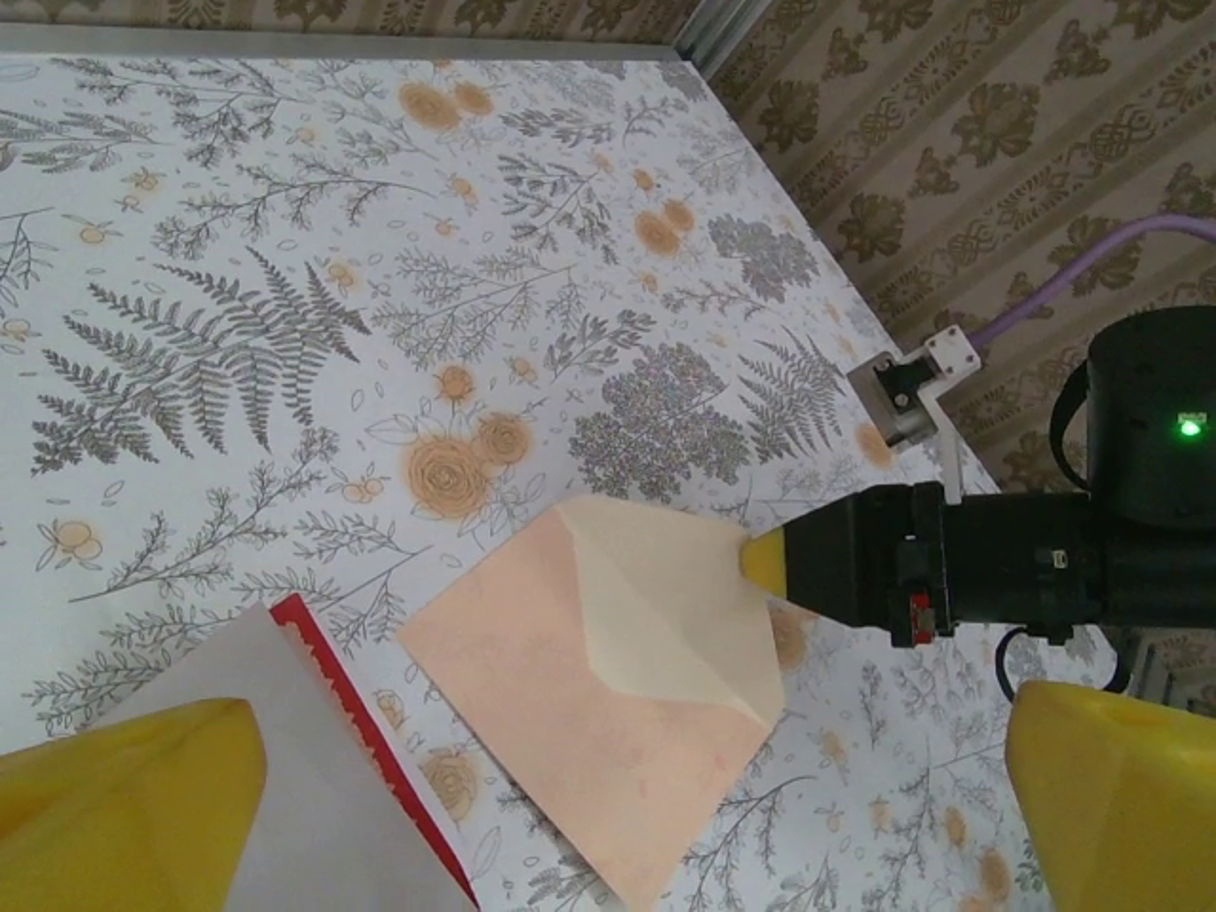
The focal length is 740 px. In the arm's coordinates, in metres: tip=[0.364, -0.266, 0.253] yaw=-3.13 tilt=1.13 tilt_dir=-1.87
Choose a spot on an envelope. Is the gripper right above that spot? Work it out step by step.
Envelope: at (601, 650)
Where the gripper would land: (300, 859)
Offset right in the image ≈ 0.128 m
Offset up in the image ≈ 0.100 m
Image right, in the arm's axes = (cos(yaw), sin(yaw)) = (cos(-3.13), sin(-3.13)) = (-1.000, -0.012)
Image up, in the arm's axes = (-sin(yaw), cos(yaw)) = (0.012, -1.000)
Move = offset right × image right + offset up × image up = 0.128 × (-1.000, -0.012) + 0.100 × (0.012, -1.000) = (-0.127, -0.102) m
New position = tip + move = (0.364, -0.266) + (-0.127, -0.102) = (0.237, -0.368) m
Distance to move = √((-0.127)² + (-0.102)²) = 0.163 m
Lined up (within 0.02 m)? 0.163 ≥ 0.02, so no
